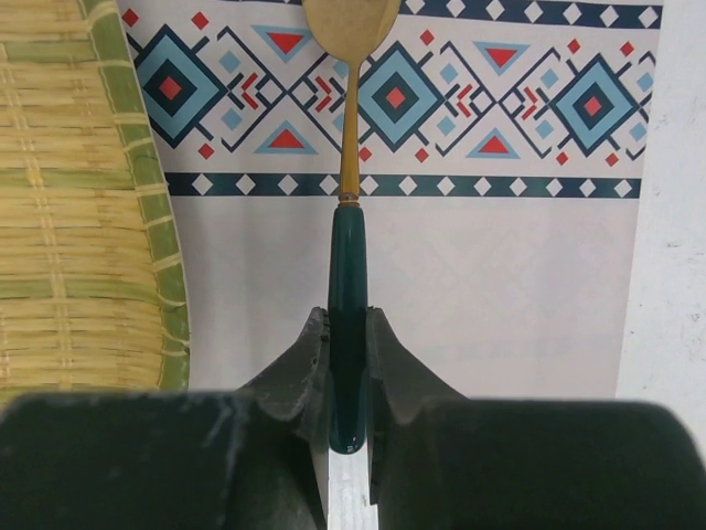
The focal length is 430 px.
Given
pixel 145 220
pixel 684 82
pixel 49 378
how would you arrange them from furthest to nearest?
pixel 684 82, pixel 49 378, pixel 145 220

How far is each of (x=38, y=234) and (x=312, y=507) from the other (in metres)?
0.164

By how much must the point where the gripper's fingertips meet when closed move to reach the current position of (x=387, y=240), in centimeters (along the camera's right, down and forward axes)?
(1.7, -3.1, 5.4)

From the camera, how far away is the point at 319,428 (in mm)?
82

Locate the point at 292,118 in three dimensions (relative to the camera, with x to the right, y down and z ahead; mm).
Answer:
(-27, -64, 185)

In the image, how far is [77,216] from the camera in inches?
6.66

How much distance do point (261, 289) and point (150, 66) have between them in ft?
0.337

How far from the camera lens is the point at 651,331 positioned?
237mm

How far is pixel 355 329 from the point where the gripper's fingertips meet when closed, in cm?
1.1

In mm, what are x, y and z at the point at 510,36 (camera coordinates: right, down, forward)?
(70, -105, 193)

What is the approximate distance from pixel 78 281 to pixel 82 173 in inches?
1.76

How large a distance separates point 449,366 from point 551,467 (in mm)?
197

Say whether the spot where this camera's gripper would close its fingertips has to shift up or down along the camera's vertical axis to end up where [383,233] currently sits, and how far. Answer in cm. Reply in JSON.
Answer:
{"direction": "up", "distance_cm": 3.4}

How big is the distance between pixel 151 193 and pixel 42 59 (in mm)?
59

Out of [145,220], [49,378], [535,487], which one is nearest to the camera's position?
[535,487]

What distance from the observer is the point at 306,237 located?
0.196 m

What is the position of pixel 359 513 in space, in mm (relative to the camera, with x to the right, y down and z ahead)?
(2, 133, 231)

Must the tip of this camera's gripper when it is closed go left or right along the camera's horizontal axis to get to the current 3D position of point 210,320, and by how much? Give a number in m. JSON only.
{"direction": "left", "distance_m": 0.065}

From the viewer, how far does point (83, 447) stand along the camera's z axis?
3.1 cm

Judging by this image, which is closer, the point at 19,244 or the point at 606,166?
the point at 19,244

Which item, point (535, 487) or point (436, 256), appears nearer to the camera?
point (535, 487)

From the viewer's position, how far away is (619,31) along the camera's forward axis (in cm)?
19.9

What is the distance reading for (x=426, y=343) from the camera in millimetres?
217

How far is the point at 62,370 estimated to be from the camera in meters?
0.181

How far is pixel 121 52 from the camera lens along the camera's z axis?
143 millimetres

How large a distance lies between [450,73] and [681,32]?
117mm

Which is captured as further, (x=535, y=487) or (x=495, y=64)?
(x=495, y=64)
